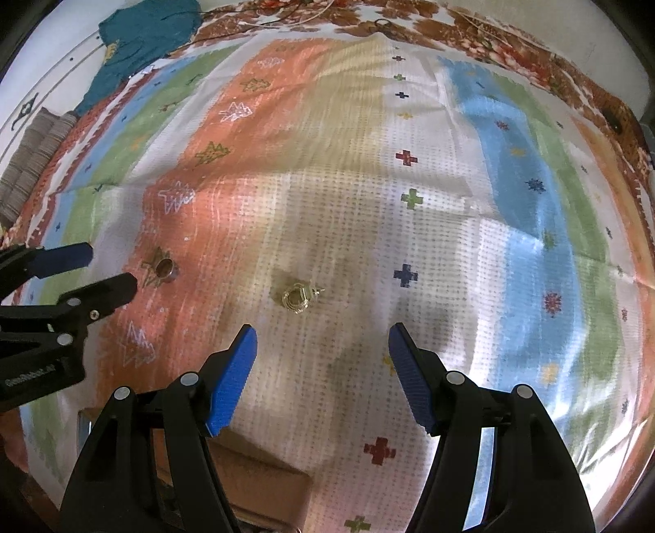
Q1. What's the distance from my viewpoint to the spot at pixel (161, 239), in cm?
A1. about 18.3 cm

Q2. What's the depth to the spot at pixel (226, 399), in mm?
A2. about 75 mm

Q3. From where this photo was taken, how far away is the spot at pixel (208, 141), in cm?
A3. about 22.4 cm

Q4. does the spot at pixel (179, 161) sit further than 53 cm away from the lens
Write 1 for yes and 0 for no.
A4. 0

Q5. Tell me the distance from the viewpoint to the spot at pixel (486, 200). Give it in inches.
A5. about 7.0 in

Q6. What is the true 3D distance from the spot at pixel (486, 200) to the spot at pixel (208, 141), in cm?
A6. about 27.7 cm

